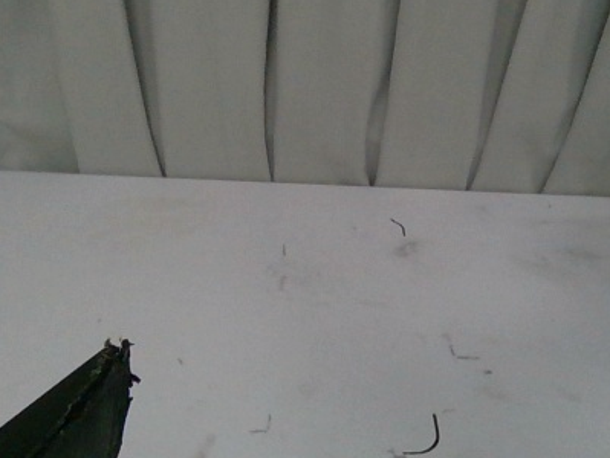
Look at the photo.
greater camera distance (the spot at pixel column 353, row 373, the spot at pixel column 356, row 275) = The spot at pixel column 356, row 275
greater camera distance (the spot at pixel column 549, row 176, the spot at pixel column 182, row 414) = The spot at pixel column 549, row 176
3D distance between the spot at pixel column 549, row 176 and the spot at pixel column 353, row 373 = 37.3 cm
depth to the spot at pixel column 210, row 54 = 60.1 cm
the spot at pixel column 86, row 283 z distance from camera = 53.9 cm
